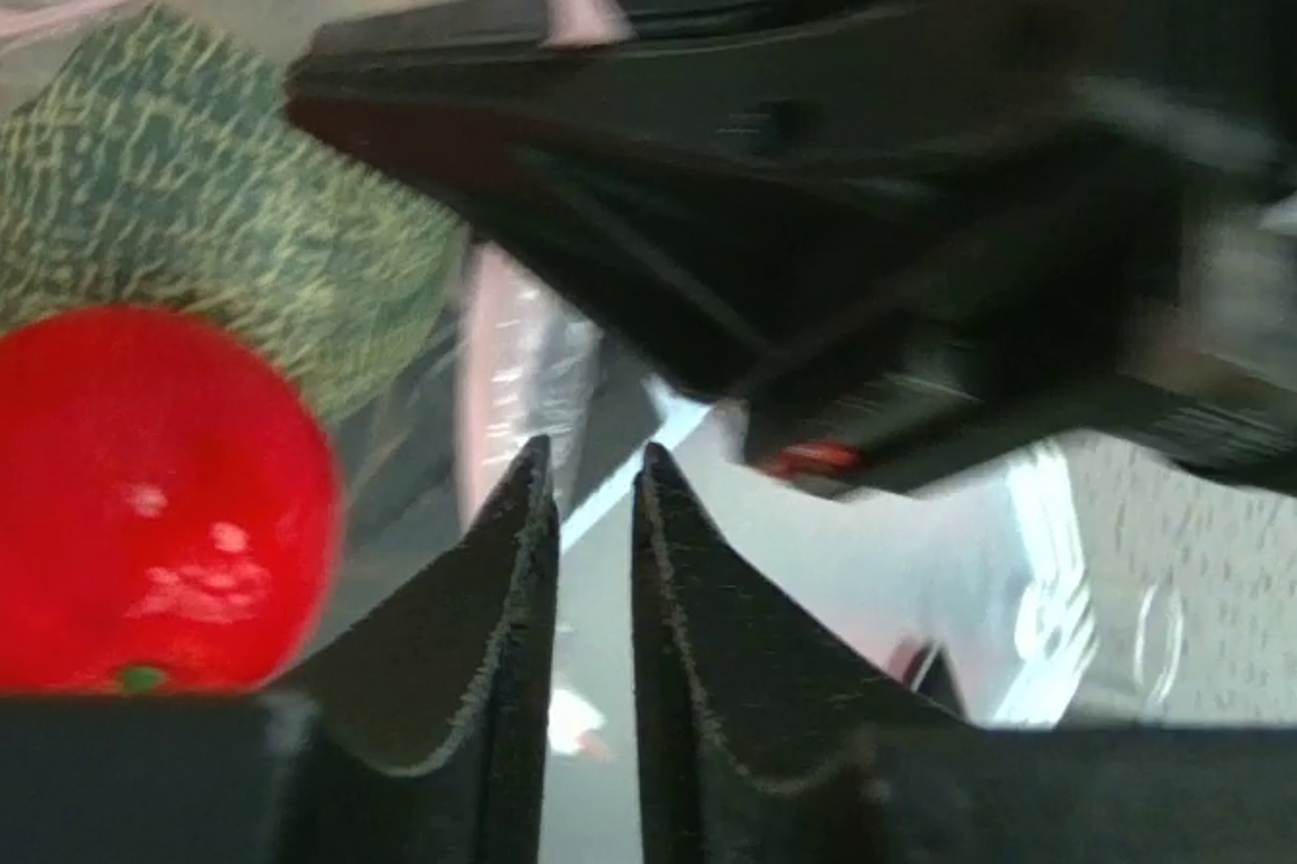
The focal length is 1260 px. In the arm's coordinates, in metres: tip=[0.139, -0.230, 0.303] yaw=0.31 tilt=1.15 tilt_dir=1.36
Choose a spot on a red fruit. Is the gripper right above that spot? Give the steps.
Red fruit: at (116, 511)
Spot straight below the gripper: (186, 428)
Offset right in the picture: about -0.012 m
Offset up in the picture: about -0.013 m
Picture right, in the arm's axes = (cos(yaw), sin(yaw)) = (cos(0.31), sin(0.31)) = (0.952, 0.305)
Picture up, in the arm's axes = (-sin(yaw), cos(yaw)) = (-0.305, 0.952)
Move = offset right * picture right + offset up * picture up = -0.012 * (0.952, 0.305) + (-0.013) * (-0.305, 0.952) = (-0.007, -0.016) m
New position = tip + move = (0.139, -0.230) + (-0.007, -0.016) = (0.132, -0.246) m
Length of the move = sqrt((-0.007)^2 + (-0.016)^2) = 0.017 m
Lined up (within 0.02 m)? 0.017 < 0.02, so yes
